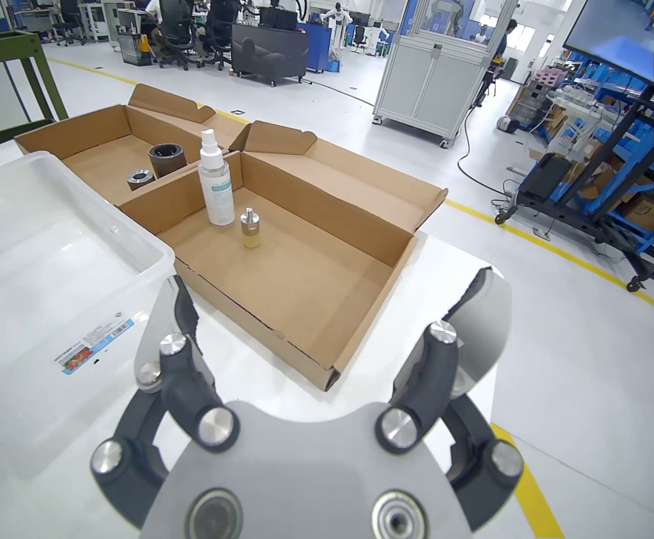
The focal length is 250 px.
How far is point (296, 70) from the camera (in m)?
3.223
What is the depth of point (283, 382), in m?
0.247
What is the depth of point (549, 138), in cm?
299.8
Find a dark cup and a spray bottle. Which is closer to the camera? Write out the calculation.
Dark cup: at (166, 159), depth ~ 36.8 cm
Spray bottle: at (215, 184), depth ~ 32.3 cm
Compare the depths: 32.3 < 36.8
Closer to the camera: spray bottle
